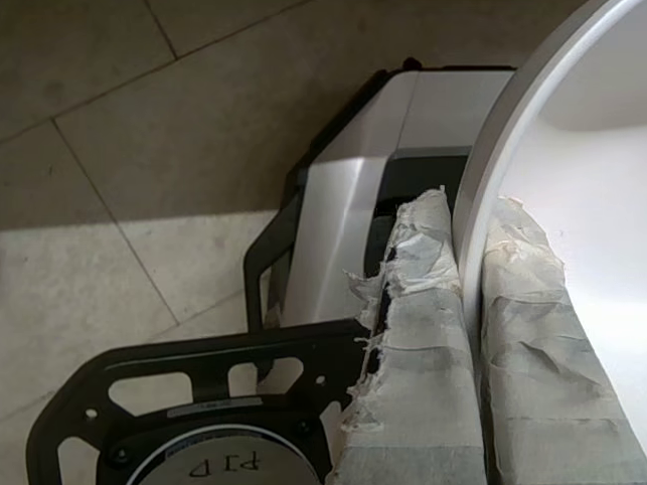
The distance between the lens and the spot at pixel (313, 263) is 77.5 centimetres.
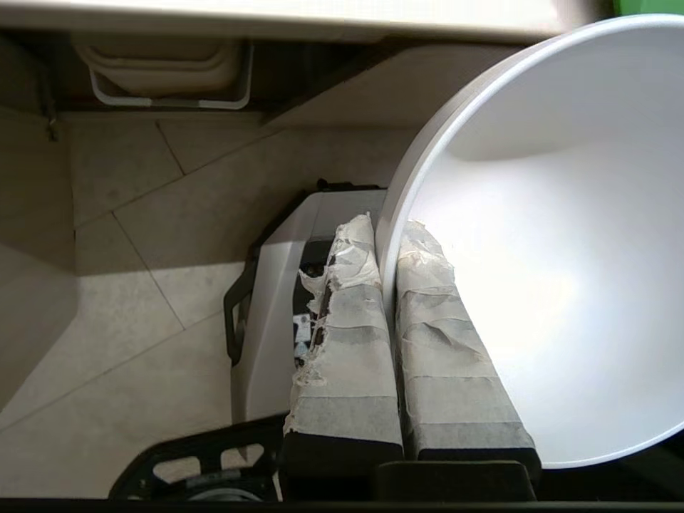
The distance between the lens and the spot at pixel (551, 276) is 15.7 centimetres.
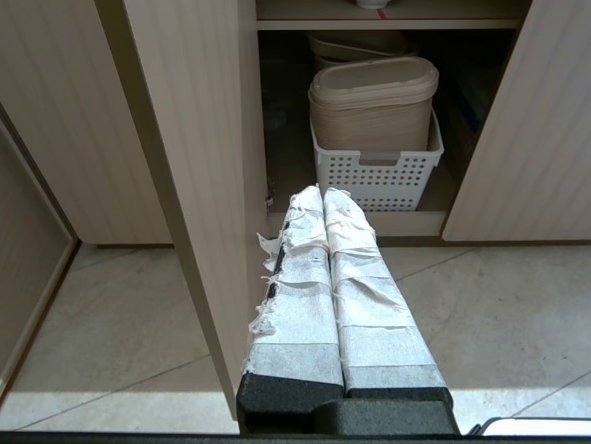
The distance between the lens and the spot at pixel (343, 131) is 79.4 centimetres.
